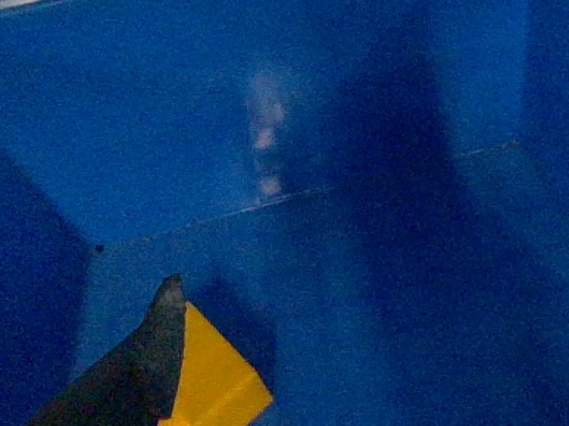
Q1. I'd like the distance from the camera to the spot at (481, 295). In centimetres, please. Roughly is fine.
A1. About 32 cm

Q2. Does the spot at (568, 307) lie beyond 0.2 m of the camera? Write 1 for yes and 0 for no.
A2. 1

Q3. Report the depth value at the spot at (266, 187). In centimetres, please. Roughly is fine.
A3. About 40 cm

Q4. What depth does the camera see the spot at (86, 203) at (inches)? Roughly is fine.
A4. About 16 in

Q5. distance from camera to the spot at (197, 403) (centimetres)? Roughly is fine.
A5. About 27 cm

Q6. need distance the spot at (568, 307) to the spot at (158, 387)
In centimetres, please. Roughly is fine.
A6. About 26 cm

